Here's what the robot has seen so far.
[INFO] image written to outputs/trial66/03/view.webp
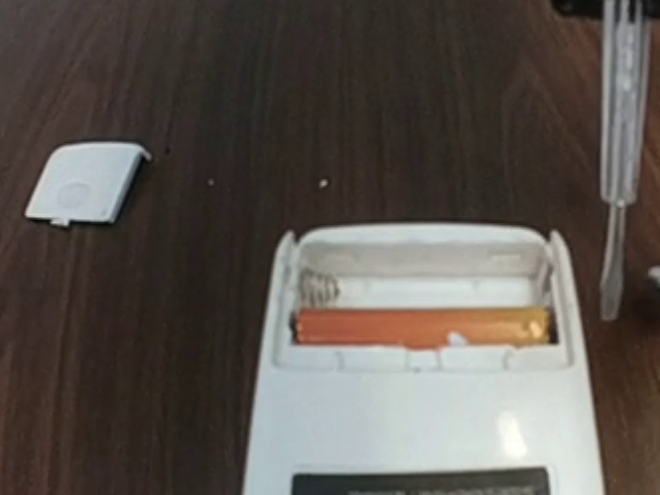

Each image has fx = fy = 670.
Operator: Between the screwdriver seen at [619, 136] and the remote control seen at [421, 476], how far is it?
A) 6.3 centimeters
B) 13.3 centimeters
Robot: A
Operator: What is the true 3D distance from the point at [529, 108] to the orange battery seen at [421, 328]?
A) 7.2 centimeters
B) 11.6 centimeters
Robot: B
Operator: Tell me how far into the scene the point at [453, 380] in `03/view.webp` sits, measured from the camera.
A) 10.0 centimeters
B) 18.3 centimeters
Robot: A
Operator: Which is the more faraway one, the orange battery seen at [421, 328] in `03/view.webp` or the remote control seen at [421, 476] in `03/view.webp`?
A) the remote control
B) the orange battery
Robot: B
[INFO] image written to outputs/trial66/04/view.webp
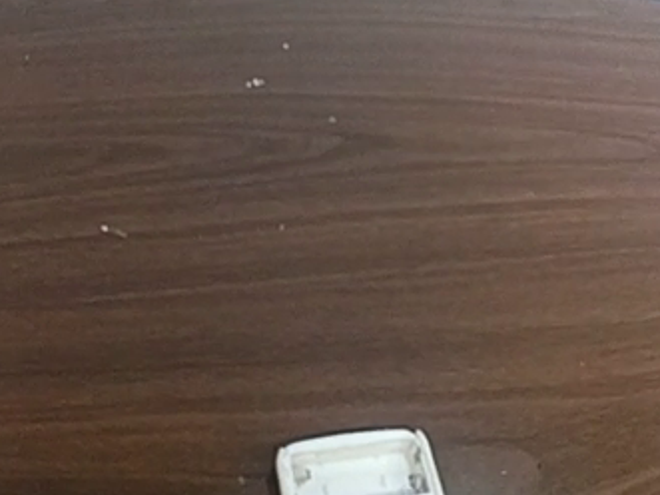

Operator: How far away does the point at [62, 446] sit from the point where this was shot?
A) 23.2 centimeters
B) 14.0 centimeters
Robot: A
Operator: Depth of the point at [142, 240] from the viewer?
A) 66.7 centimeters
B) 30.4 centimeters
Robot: B
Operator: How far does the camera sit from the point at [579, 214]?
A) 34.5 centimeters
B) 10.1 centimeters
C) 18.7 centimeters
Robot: A
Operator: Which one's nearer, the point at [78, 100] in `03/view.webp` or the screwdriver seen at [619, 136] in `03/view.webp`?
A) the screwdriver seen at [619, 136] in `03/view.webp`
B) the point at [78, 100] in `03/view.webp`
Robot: A
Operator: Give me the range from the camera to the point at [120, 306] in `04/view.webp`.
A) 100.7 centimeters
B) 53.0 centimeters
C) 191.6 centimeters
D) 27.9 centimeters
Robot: D
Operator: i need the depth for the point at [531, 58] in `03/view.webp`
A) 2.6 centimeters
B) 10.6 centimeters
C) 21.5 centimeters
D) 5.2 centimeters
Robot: C
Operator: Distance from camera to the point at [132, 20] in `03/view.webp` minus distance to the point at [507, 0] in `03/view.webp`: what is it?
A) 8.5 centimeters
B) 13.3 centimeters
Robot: A
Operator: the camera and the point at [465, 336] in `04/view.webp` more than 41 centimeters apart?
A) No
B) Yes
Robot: A
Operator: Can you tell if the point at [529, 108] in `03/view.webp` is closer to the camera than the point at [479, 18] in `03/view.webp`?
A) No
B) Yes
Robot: B
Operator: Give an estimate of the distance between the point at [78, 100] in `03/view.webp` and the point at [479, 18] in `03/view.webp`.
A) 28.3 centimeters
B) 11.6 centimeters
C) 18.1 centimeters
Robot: C
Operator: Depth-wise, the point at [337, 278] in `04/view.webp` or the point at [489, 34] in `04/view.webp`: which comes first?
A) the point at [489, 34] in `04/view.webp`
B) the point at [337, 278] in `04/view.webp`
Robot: B
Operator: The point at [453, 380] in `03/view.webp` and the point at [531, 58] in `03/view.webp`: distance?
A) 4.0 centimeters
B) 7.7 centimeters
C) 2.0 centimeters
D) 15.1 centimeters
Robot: D
